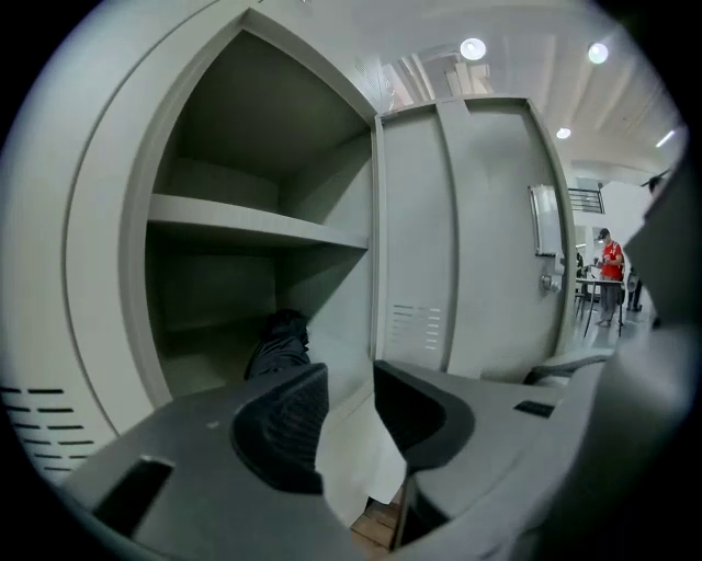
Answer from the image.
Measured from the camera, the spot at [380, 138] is 0.21 m away.
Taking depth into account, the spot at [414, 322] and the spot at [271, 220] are 0.22 m apart.
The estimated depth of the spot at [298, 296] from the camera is 0.44 m.
